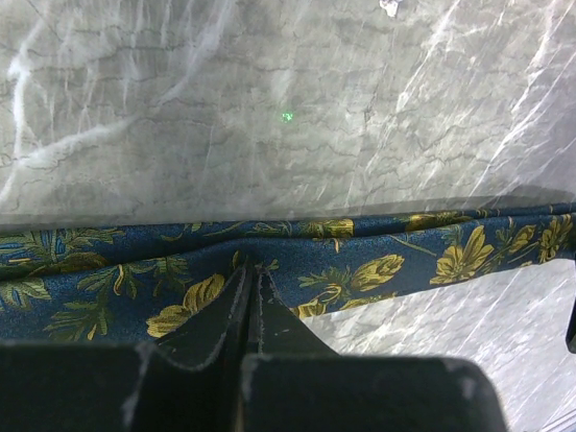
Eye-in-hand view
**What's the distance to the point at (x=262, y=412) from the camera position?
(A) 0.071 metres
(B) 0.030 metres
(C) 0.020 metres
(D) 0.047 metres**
B

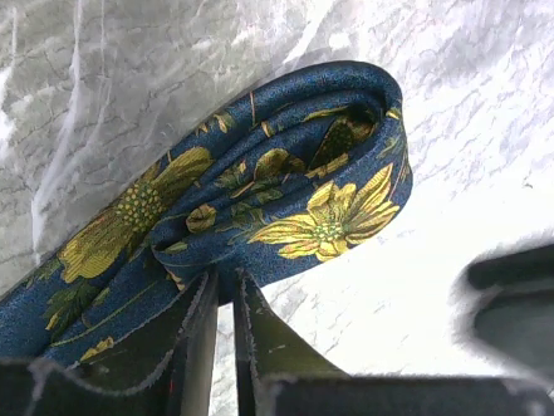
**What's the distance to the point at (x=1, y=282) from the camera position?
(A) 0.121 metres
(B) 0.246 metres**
A

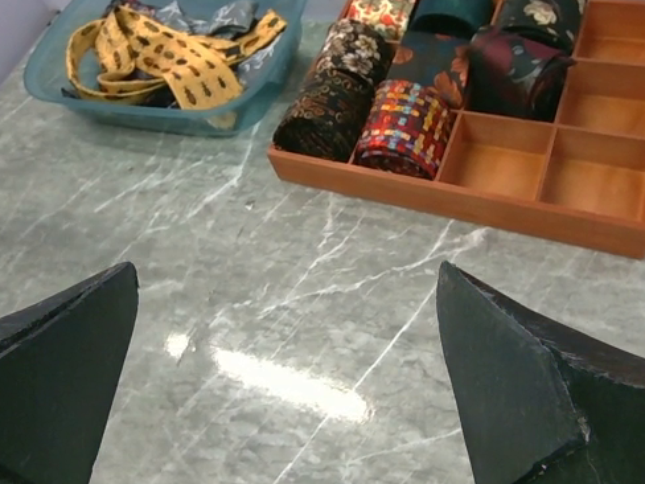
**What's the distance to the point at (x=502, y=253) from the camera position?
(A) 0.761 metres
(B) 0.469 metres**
B

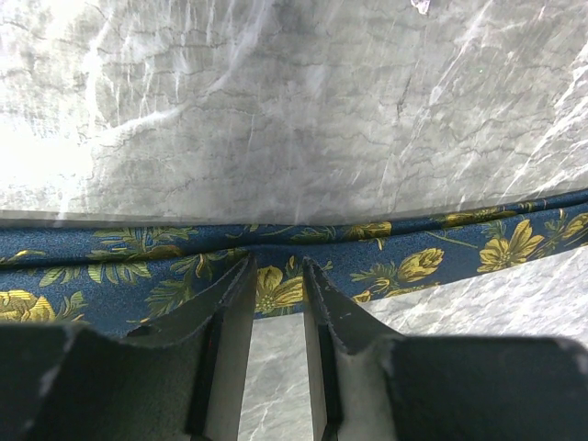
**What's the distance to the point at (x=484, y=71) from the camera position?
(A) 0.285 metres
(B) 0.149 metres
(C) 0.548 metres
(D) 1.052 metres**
B

